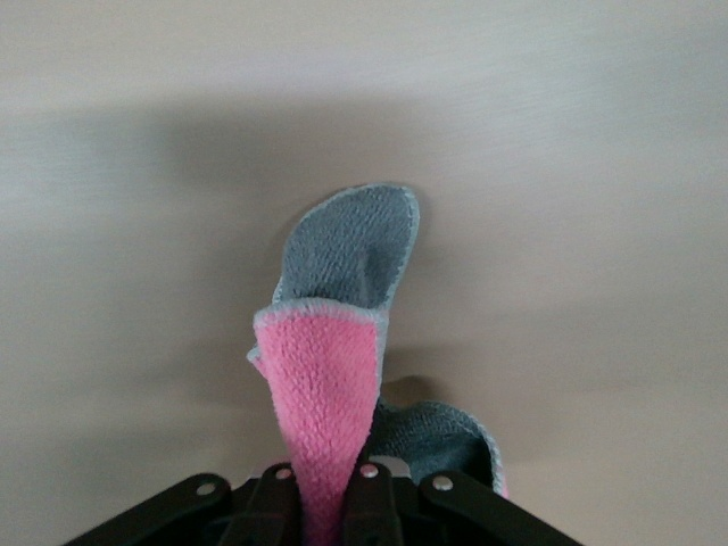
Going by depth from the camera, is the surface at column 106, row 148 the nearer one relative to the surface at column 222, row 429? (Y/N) Y
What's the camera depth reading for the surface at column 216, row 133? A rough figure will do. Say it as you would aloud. One hundred fifty-six millimetres
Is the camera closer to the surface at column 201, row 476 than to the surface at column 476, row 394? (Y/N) Y
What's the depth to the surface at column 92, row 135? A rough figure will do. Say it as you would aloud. One hundred fifty-seven millimetres
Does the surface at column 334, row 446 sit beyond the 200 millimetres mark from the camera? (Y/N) N
